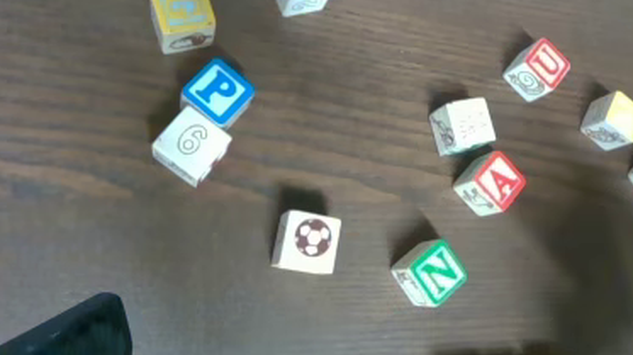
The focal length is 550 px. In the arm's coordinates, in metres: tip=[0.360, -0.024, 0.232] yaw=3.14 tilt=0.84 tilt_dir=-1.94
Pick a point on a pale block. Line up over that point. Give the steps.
Pale block: at (309, 231)
Spot straight below the gripper: (229, 314)
Gap right in the picture ≈ 0.035 m
Gap up in the picture ≈ 0.044 m
Picture right, in the arm's axes = (cos(yaw), sin(yaw)) = (cos(3.14), sin(3.14)) = (-1.000, 0.002)
Picture up, in the arm's axes = (-sin(yaw), cos(yaw)) = (-0.002, -1.000)
Move = gap right * picture right + gap up * picture up = 0.035 * (-1.000, 0.002) + 0.044 * (-0.002, -1.000) = (-0.035, -0.044) m
Goal = tip + move = (0.360, -0.024) + (-0.035, -0.044) = (0.325, -0.068) m
Distance to move = sqrt((-0.035)^2 + (-0.044)^2) = 0.056 m
Already lined up (within 0.02 m)? 0.056 >= 0.02, so no
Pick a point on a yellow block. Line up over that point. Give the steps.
Yellow block: at (180, 5)
Spot straight below the gripper: (229, 314)
Gap right in the picture ≈ -0.046 m
Gap up in the picture ≈ 0.166 m
Picture right, in the arm's axes = (cos(yaw), sin(yaw)) = (cos(3.14), sin(3.14)) = (-1.000, 0.002)
Picture up, in the arm's axes = (-sin(yaw), cos(yaw)) = (-0.002, -1.000)
Move = gap right * picture right + gap up * picture up = -0.046 * (-1.000, 0.002) + 0.166 * (-0.002, -1.000) = (0.046, -0.166) m
Goal = tip + move = (0.360, -0.024) + (0.046, -0.166) = (0.406, -0.190) m
Distance to move = sqrt(0.046^2 + (-0.166)^2) = 0.172 m
Already lined up (within 0.02 m)? 0.172 >= 0.02, so no
